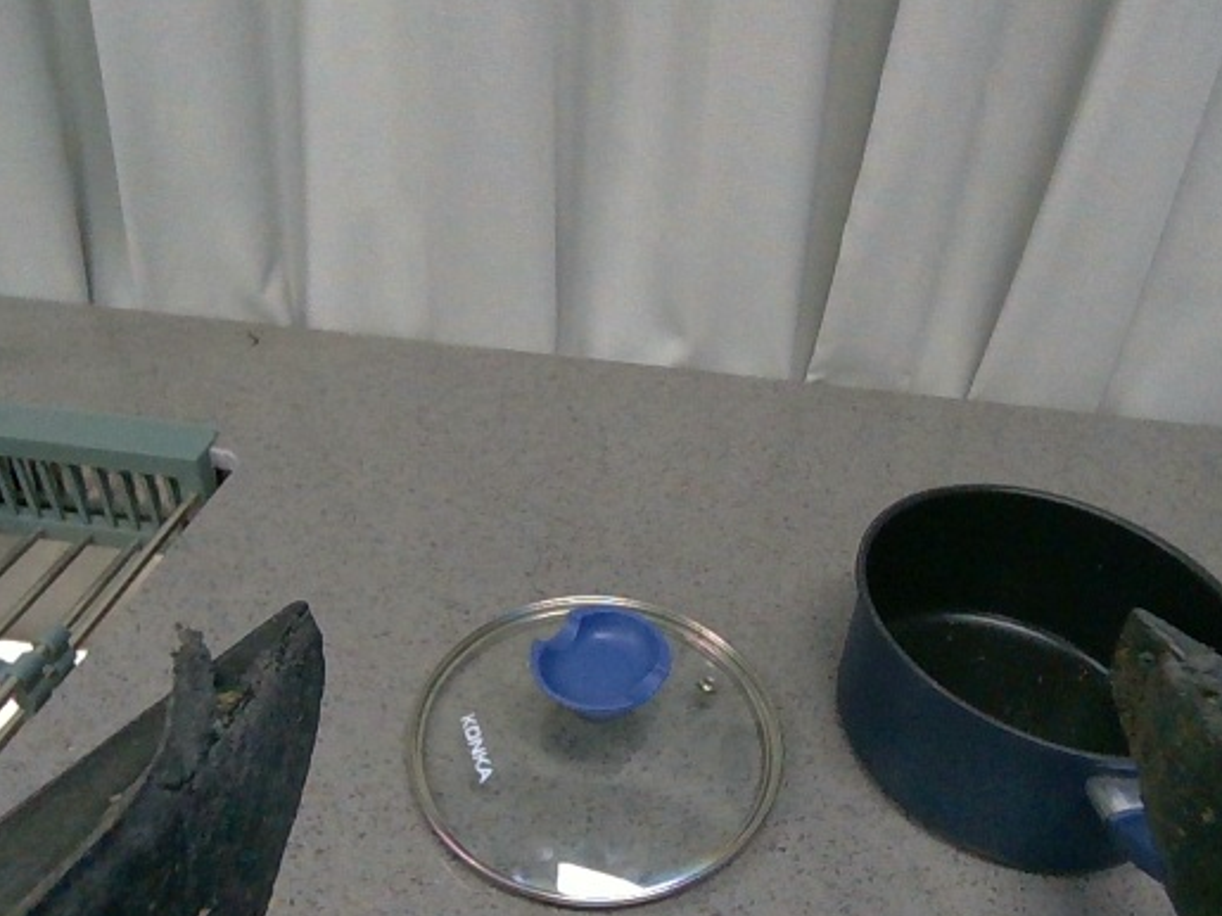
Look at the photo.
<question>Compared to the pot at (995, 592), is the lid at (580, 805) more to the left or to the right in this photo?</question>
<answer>left</answer>
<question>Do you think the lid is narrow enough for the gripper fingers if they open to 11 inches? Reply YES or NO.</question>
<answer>YES</answer>
